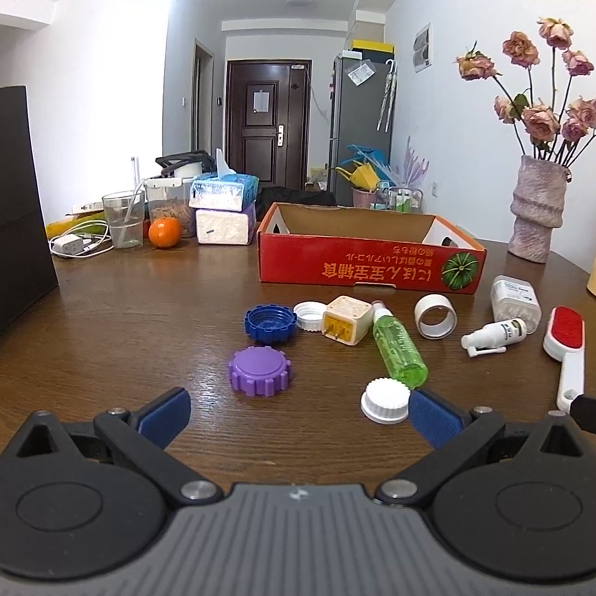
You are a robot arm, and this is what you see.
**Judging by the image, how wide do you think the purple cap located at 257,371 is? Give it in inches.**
Approximately 2 inches.

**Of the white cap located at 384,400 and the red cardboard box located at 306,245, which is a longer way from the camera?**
The red cardboard box.

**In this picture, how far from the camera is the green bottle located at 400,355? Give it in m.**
Approximately 0.29 meters.

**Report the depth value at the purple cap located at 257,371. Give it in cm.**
Approximately 27 centimeters.

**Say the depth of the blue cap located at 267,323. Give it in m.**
Approximately 0.36 meters.

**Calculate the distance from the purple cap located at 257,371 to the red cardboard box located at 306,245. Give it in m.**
Approximately 0.22 meters.

